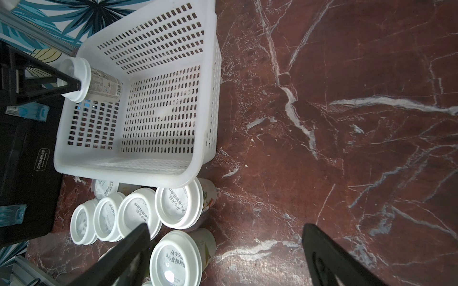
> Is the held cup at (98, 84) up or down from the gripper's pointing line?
You'd move up.
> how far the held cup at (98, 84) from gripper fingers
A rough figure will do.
About 34cm from the held cup at (98, 84).
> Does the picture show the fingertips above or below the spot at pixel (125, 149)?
The fingertips appear below the spot at pixel (125, 149) in the picture.
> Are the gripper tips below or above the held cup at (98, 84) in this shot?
The gripper tips appear below the held cup at (98, 84) in the shot.
